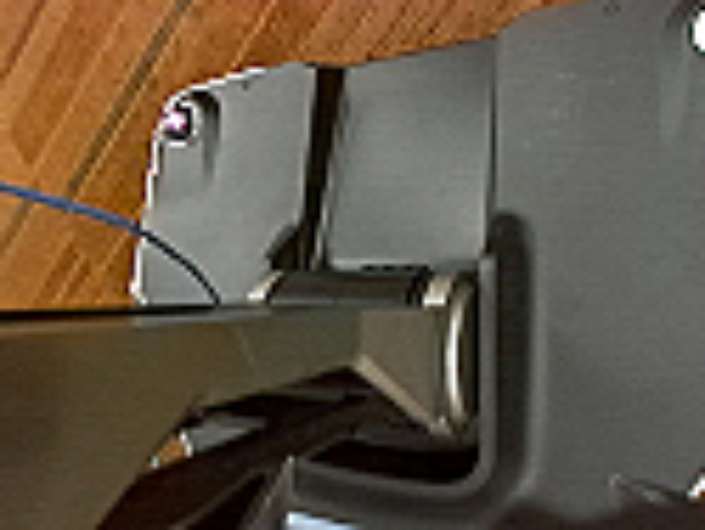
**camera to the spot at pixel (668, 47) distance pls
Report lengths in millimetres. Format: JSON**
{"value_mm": 386}

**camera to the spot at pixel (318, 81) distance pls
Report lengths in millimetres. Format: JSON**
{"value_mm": 543}

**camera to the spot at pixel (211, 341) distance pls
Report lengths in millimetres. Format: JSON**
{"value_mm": 182}

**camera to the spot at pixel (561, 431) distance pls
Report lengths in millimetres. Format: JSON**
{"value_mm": 375}

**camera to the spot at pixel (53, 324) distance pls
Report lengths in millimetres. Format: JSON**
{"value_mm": 141}

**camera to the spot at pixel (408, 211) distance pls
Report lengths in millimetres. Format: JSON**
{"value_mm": 495}

